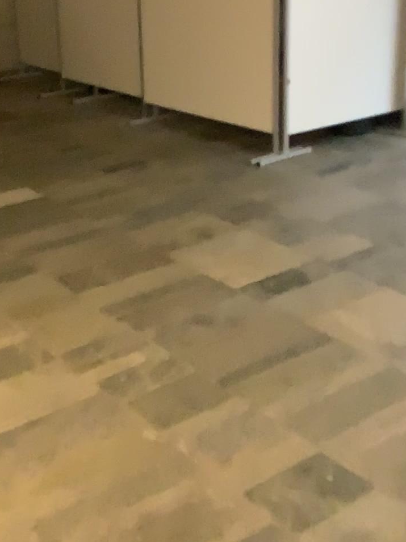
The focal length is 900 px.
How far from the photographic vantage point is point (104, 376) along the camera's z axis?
9.49ft

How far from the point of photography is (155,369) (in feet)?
9.65

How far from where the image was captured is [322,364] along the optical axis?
294 centimetres

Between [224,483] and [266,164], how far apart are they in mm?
2761

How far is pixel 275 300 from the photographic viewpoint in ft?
11.1

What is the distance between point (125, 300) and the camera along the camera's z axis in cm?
342

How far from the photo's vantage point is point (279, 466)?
245 cm

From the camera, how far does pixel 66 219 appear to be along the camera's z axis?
4.21m

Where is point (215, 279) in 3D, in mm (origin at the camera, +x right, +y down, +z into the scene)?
(48, 31, 3580)

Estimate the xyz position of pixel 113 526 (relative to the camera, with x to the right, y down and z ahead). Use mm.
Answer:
(-218, 610, 2241)

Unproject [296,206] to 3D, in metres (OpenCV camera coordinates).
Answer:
(0.44, -0.30, 4.29)

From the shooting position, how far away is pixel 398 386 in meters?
2.81

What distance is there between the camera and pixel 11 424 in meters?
2.64
